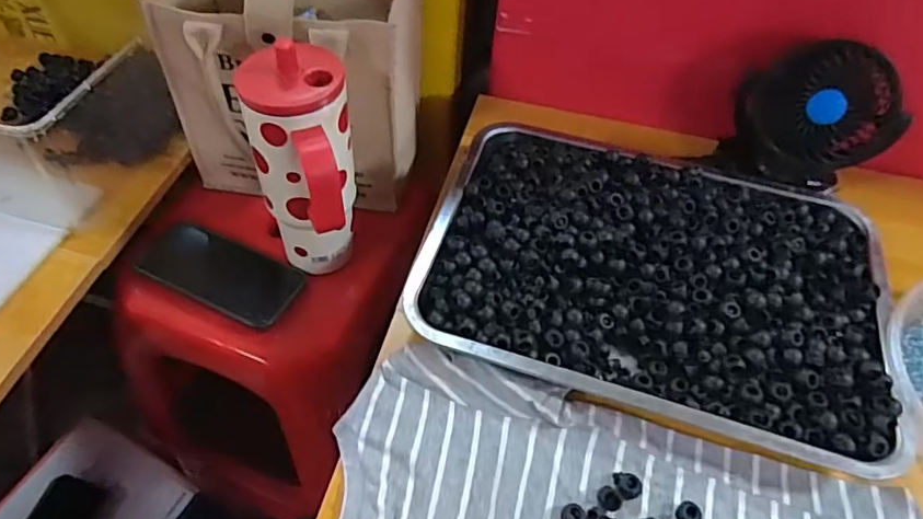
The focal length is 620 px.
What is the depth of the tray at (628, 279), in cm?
49.5
